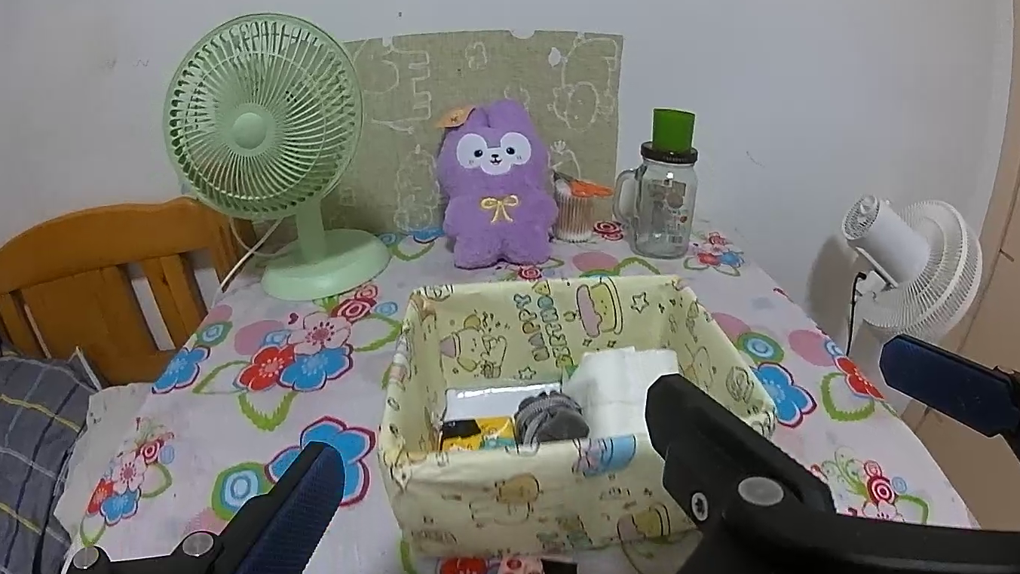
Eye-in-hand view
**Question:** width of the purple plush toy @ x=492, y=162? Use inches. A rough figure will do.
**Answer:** about 5 inches

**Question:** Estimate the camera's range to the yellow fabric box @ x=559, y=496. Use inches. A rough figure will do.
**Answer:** about 8 inches

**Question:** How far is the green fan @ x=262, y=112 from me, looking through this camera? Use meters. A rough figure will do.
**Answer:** about 0.34 meters

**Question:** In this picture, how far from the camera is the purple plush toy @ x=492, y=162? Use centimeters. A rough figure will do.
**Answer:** about 53 centimeters

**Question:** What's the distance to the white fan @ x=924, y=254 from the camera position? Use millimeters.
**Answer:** about 570 millimeters

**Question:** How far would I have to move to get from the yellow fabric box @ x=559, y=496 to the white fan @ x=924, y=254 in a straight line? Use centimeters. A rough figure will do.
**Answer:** about 77 centimeters

